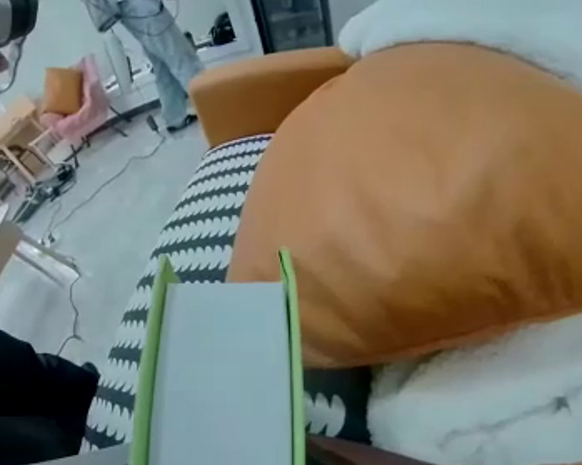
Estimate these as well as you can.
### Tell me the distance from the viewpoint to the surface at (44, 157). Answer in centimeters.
~195.6 centimeters.

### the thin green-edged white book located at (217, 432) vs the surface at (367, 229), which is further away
The surface at (367, 229).

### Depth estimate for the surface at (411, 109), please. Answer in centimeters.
~18.9 centimeters.

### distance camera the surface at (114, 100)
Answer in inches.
~86.1 inches.

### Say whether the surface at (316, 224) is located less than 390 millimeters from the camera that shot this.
Yes.

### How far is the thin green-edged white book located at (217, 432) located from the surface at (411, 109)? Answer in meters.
~0.232 meters.

